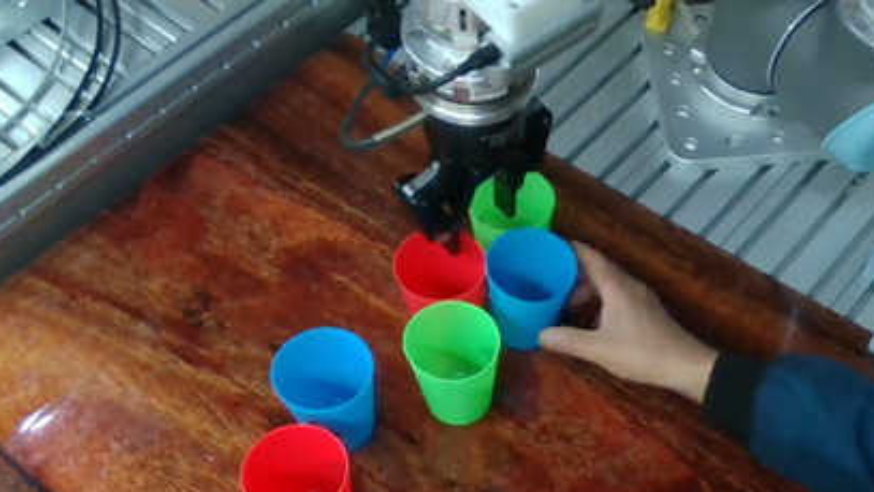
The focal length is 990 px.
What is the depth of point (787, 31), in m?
0.898
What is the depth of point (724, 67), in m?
0.990
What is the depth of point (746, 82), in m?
0.985
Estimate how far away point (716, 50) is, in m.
0.989
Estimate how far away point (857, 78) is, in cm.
84.6
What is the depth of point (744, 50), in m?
0.947
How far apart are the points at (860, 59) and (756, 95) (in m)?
0.169
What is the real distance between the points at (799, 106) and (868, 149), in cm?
8.1
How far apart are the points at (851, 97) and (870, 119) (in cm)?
2.7
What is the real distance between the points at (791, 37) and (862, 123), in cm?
11.0
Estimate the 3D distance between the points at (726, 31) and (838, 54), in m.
0.144
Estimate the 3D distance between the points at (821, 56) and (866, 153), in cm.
9.4
